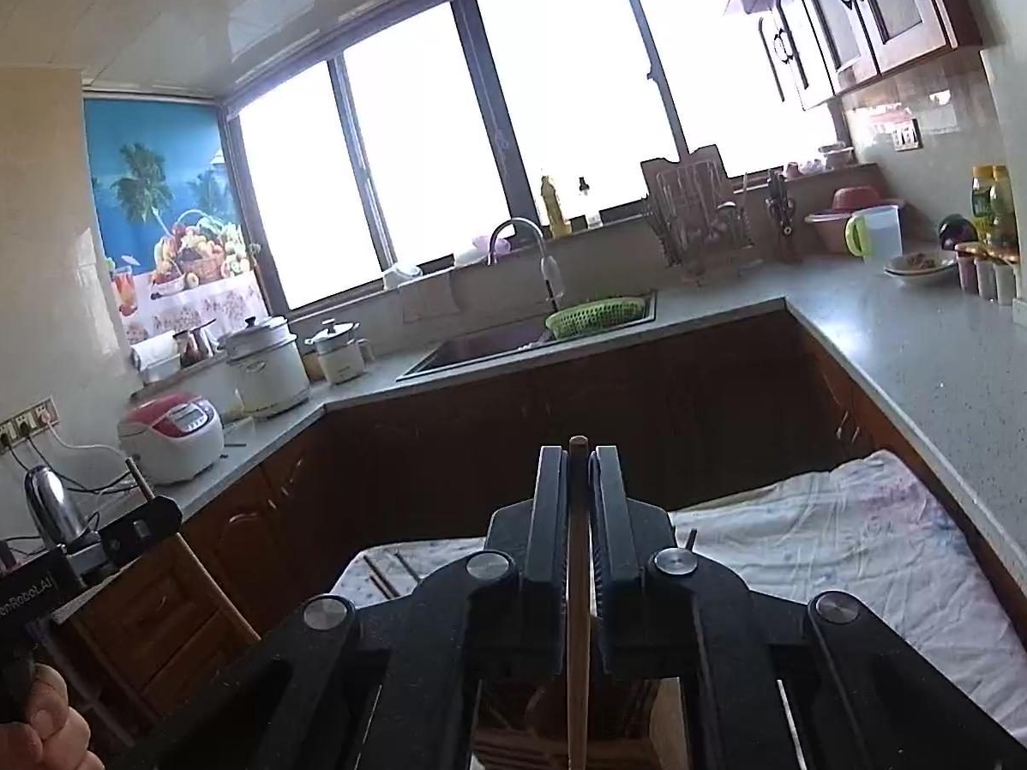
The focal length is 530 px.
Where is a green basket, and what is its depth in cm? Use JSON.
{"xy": [586, 318], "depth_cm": 146.2}
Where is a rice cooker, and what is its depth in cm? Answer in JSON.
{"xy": [172, 434], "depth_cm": 102.9}
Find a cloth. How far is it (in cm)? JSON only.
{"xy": [862, 527], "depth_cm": 47.4}
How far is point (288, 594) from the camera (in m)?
1.147
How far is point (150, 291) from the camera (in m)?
1.546
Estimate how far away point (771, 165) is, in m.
1.843
